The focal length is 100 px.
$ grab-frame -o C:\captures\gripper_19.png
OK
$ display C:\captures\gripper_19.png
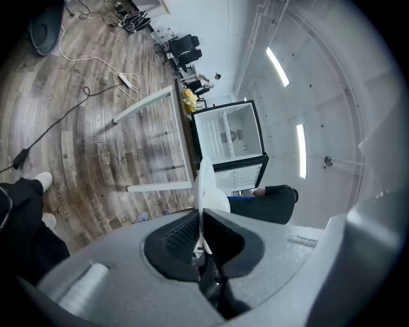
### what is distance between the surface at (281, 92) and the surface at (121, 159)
4.89 m.

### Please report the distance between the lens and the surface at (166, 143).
1.81 m.

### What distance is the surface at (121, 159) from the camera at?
0.83 m.

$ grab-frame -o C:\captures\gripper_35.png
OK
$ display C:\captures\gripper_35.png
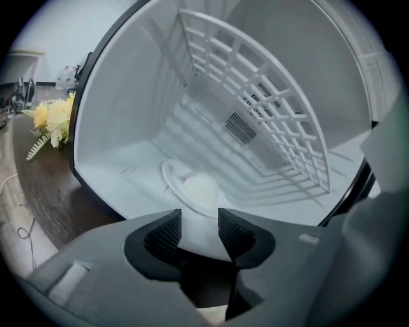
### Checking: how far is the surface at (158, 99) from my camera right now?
0.16 m.

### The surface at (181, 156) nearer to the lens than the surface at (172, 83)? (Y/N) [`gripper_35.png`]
N.

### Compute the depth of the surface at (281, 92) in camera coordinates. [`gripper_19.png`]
2.55 m.

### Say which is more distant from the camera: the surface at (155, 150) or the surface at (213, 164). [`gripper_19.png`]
The surface at (155, 150).

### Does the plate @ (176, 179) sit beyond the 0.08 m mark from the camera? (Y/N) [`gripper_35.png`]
Y.

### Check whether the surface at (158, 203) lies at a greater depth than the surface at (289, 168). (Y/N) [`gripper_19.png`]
N.

